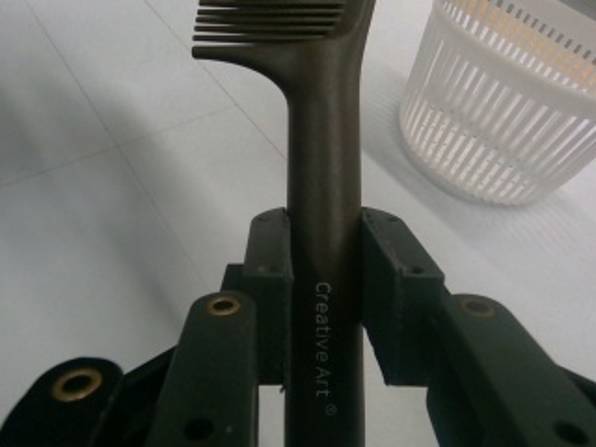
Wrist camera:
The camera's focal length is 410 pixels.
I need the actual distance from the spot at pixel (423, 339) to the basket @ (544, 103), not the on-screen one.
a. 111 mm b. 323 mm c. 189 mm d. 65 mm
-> c. 189 mm
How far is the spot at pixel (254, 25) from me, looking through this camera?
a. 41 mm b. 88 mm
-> b. 88 mm
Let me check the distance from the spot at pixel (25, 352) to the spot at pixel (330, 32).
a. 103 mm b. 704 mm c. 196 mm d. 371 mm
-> c. 196 mm
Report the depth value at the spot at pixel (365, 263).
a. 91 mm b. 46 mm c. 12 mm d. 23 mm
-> a. 91 mm
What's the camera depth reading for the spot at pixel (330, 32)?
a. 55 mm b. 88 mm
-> b. 88 mm
